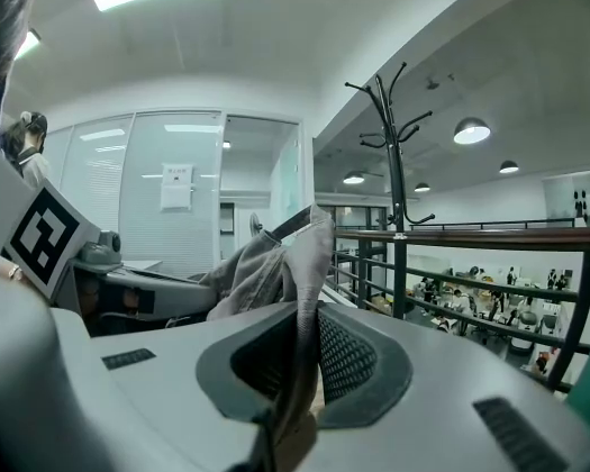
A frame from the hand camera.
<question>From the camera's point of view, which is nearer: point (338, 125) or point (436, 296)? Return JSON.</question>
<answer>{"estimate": "point (338, 125)"}</answer>
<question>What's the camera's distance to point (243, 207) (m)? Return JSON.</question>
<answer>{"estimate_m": 4.72}</answer>
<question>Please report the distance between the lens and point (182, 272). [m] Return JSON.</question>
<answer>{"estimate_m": 1.61}</answer>
